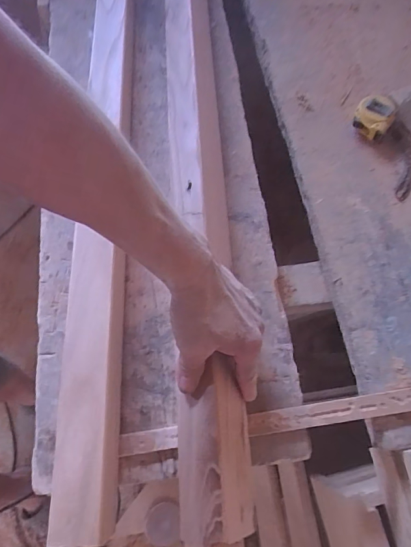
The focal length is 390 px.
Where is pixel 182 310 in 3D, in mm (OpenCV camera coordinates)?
(-20, 32, 336)

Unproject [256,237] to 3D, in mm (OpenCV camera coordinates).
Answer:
(68, -48, 518)

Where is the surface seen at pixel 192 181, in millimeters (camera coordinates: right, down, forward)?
(-15, -111, 466)

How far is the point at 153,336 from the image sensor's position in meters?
0.465

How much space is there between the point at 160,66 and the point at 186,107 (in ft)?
0.630

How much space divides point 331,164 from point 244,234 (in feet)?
0.584

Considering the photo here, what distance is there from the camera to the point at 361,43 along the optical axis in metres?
0.661

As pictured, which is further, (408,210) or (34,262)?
(34,262)

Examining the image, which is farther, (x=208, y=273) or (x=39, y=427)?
(x=39, y=427)

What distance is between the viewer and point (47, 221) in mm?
526

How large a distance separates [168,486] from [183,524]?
70.1 centimetres

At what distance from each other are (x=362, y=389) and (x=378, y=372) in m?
0.027

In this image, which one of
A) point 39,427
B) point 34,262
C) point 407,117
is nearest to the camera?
point 39,427

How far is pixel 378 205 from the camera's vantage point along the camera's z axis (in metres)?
0.530

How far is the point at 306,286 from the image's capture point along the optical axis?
0.532m

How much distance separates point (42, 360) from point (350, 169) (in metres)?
0.482

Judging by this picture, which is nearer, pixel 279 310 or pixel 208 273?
pixel 208 273

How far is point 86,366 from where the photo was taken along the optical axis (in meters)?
0.387

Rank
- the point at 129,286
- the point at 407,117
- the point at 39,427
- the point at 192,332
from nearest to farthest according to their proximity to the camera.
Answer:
the point at 192,332, the point at 39,427, the point at 129,286, the point at 407,117

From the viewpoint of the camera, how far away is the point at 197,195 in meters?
0.463

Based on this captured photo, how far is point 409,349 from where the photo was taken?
456mm

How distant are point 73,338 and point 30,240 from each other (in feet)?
3.126

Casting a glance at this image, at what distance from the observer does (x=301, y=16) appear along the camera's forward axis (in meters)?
0.678
